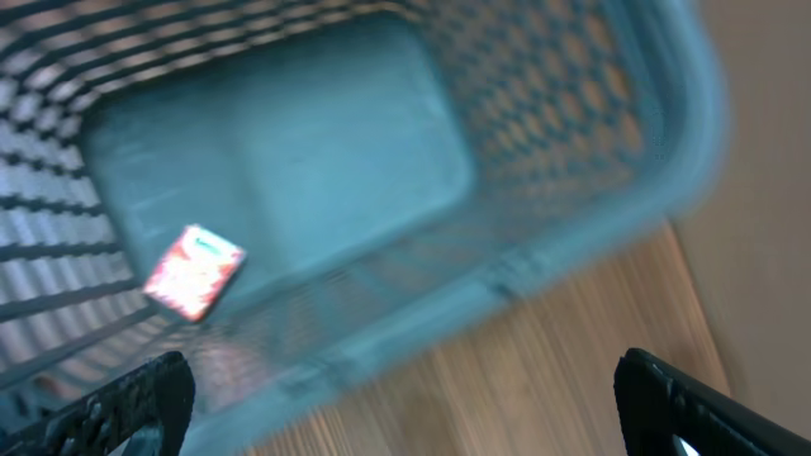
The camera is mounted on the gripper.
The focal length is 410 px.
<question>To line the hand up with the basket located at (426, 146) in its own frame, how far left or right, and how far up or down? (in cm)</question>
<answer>Right by 2.1 cm / down by 4.5 cm.</answer>
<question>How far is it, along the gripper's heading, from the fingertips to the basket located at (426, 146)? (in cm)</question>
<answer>Around 37.1 cm.</answer>
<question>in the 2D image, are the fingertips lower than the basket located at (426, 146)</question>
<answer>Yes.</answer>
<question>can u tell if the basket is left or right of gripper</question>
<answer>Right.</answer>
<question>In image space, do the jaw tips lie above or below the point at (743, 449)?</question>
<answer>Above.</answer>
